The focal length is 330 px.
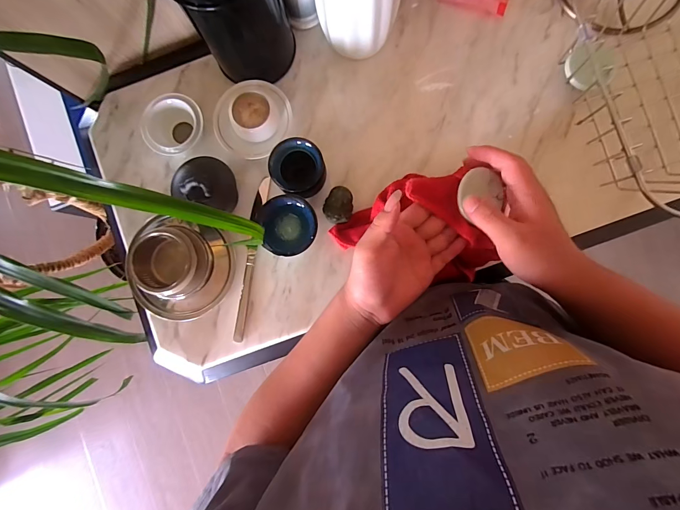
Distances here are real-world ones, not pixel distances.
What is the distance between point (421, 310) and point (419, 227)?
0.267ft

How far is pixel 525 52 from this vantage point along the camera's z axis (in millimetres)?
411

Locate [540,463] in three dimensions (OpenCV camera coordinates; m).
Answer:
(0.101, 0.105, 0.165)

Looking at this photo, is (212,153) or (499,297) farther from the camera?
(212,153)

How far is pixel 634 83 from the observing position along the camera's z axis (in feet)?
1.265

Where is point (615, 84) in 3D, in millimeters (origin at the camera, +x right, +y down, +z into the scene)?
(324, -200, 385)

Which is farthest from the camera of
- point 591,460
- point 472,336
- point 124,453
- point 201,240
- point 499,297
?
point 124,453

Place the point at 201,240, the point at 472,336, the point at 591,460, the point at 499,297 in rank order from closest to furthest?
the point at 591,460, the point at 472,336, the point at 499,297, the point at 201,240

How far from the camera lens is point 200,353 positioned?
0.420m

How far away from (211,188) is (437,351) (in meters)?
0.287

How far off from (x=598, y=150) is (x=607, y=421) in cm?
33.9

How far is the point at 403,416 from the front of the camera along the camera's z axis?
0.692ft

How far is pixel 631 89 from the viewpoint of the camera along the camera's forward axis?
1.269 feet

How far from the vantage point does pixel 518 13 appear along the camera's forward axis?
0.410 m

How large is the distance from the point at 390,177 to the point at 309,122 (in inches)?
4.80

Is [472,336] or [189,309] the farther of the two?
[189,309]

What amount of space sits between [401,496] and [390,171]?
33.7 centimetres

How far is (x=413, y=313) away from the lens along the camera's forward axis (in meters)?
0.325

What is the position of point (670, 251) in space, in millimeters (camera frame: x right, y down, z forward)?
(1318, -15, 1303)

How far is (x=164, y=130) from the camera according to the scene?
1.356ft

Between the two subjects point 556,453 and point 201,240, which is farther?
point 201,240

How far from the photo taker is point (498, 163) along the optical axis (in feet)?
0.943

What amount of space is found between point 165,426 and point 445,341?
1.579 metres
